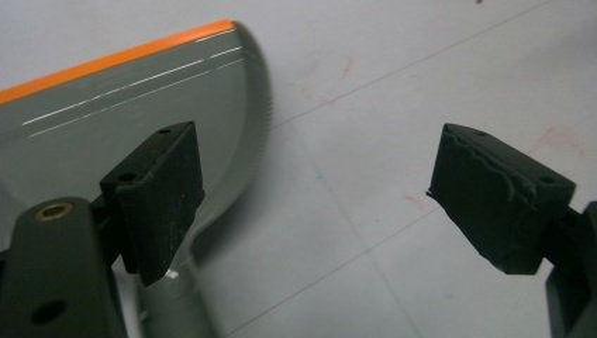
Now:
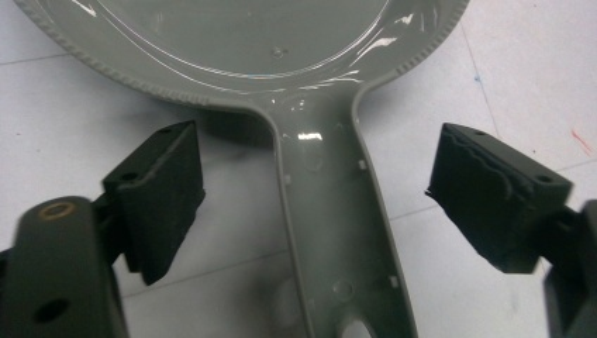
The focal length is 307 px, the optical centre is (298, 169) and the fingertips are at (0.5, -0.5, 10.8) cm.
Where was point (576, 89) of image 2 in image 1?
[401, 161]
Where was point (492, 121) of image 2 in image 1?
[338, 207]
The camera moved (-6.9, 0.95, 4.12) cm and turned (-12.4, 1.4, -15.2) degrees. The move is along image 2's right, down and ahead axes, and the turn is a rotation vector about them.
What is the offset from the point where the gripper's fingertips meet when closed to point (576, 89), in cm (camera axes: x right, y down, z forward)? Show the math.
Match in image 1: (401, 161)
Lens distortion: small
Corrected for the turn = (401, 161) rotated by (12.4, -1.4, 15.2) degrees = (402, 121)
Disparity in x = 402 - 576 = -174 px
Pixels from centre = 402 - 298 = 104 px
Depth = (focal length · move right - pixels from centre · move ahead) / disparity = (307 · (-6.9) - 104 · 4.12) / (-174) = (-2118.3 - 428.48) / (-174) = -2546.78 / (-174) = 14.6 cm
Right of the camera ≈ 13.4 cm
Down from the camera ≈ -3.9 cm
Offset = (right, down, depth) - fingertips = (13.4, -3.9, 14.6) - (0.5, -0.5, 10.8) = (12.9, -3.4, 3.8) cm
If I closed now, would that point be between the fingertips? no
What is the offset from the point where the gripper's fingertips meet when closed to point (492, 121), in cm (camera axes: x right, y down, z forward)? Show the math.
Match in image 1: (338, 207)
Lens distortion: small
Corrected for the turn = (338, 207) rotated by (12.4, -1.4, 15.2) degrees = (328, 149)
Disparity in x = 328 - 492 = -164 px
Pixels from centre = 328 - 298 = 30 px
Depth = (focal length · move right - pixels from centre · move ahead) / disparity = (307 · (-6.9) - 30 · 4.12) / (-164) = (-2118.3 - 123.6) / (-164) = -2241.9 / (-164) = 13.7 cm
Right of the camera = (x - centre x) · depth / focal length = (492 - 298) · 13.7 / 307 = 8.7 cm
Down from the camera = (y - centre y) · depth / focal length = (121 - 169) · 13.7 / 307 = -2.1 cm
Offset = (right, down, depth) - fingertips = (8.7, -2.1, 13.7) - (0.5, -0.5, 10.8) = (8.2, -1.6, 2.9) cm
If I closed now, would that point be between the fingertips? no
